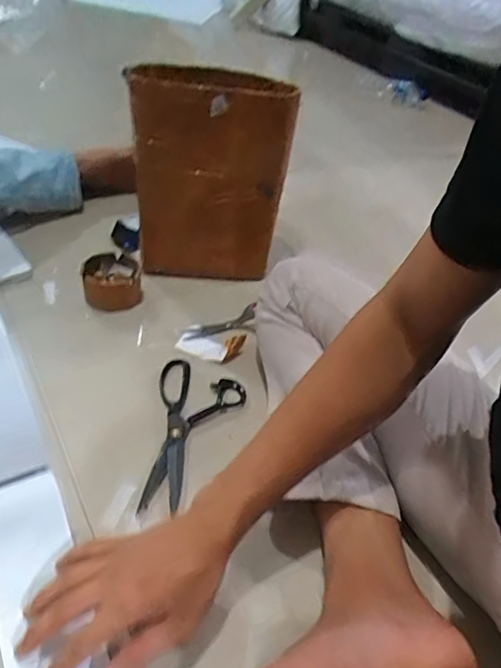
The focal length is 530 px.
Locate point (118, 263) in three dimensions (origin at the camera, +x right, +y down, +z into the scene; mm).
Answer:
(-186, -99, 747)

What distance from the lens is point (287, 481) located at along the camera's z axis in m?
0.433

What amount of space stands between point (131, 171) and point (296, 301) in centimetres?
53.2

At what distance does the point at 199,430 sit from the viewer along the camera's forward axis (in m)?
0.594

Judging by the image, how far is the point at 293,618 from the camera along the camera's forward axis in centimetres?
47.1

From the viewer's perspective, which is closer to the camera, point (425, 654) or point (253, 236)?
point (425, 654)

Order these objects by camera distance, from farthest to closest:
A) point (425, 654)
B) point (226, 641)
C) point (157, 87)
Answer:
point (157, 87) > point (226, 641) > point (425, 654)

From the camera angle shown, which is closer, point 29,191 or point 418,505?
point 418,505

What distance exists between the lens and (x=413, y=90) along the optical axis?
5.525 ft

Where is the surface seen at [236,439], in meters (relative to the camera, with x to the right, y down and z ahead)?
(-0.016, 0.121, 0.609)

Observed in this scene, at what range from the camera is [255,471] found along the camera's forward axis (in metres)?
0.430

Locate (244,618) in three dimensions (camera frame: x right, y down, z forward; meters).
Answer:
(-0.005, 0.250, 0.464)

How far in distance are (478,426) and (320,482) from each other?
160 millimetres

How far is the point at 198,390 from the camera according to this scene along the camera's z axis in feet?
2.115

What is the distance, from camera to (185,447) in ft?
1.892

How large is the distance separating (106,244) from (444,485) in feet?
2.065

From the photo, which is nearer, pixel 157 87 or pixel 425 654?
pixel 425 654

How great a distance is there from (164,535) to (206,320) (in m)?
0.421

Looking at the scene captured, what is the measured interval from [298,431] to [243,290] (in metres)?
0.422

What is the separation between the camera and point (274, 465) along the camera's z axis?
1.409 feet

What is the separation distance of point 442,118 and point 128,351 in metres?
1.419

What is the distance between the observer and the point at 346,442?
444mm

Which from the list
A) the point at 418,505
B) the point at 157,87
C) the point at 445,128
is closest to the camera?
the point at 418,505
